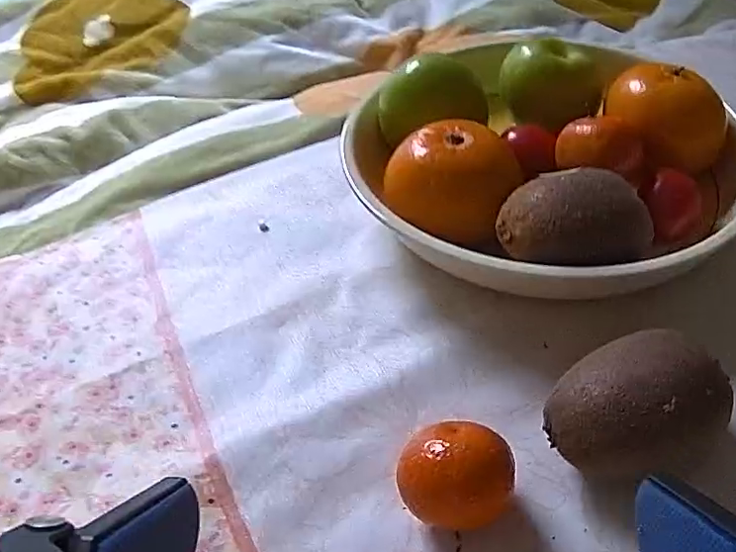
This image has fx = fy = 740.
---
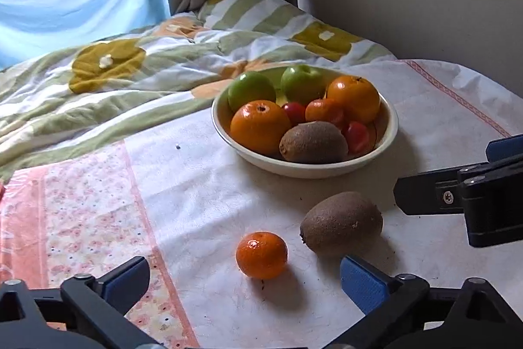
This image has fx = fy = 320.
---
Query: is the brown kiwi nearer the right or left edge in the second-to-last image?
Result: Right.
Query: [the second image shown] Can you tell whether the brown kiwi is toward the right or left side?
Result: Right.
